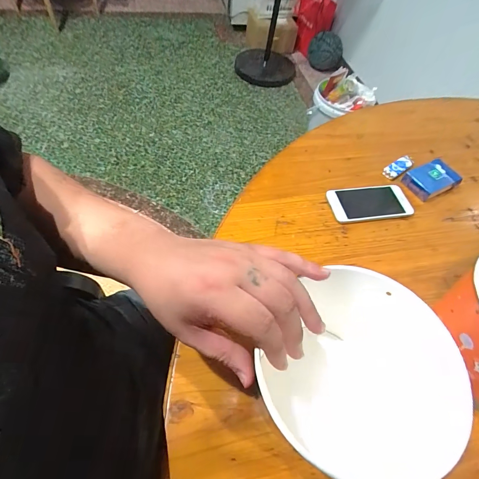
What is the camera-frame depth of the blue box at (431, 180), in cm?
53.9
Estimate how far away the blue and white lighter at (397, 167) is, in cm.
55.7
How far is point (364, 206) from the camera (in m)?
0.50
